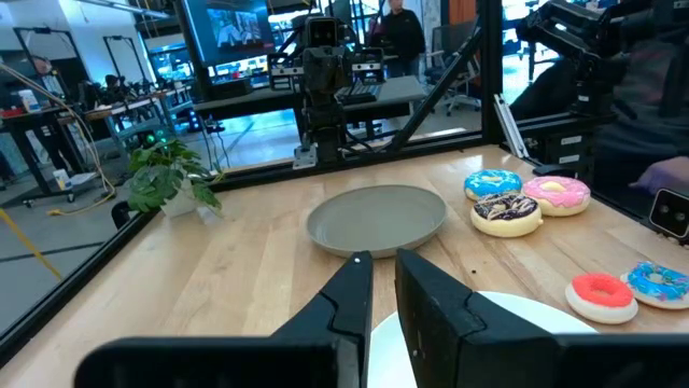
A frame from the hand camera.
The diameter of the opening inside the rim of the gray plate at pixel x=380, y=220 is 180 millimetres.
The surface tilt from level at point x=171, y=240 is 0°.
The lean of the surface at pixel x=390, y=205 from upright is 82°.
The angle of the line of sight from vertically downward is 67°.
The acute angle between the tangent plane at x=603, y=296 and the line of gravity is 88°.
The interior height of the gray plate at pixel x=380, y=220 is 16 millimetres.
